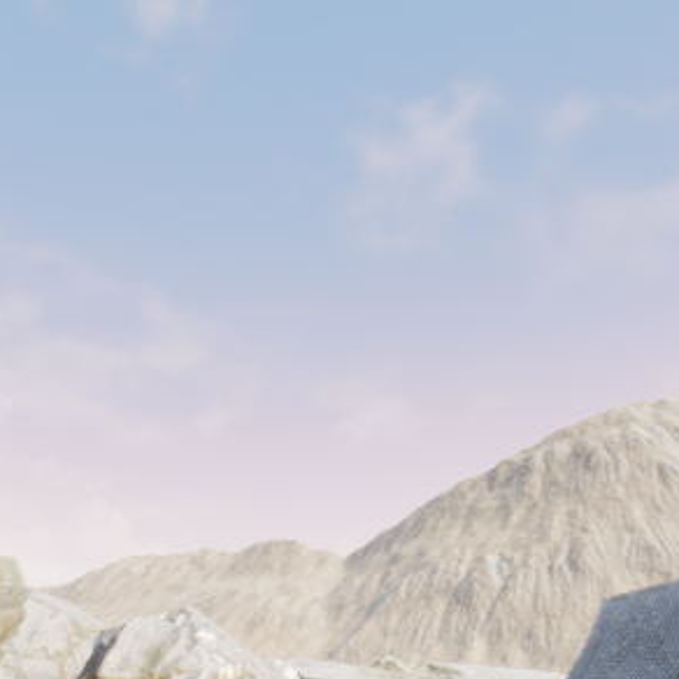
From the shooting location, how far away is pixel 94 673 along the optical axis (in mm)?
22917

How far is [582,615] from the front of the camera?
7326 centimetres

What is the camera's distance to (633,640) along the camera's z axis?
20676 millimetres

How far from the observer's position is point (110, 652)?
2351cm

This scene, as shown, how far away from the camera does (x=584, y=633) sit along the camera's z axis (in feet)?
231

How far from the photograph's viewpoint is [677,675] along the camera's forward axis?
1684cm

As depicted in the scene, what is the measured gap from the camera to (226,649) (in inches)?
968

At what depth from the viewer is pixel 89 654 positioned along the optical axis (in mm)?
25275
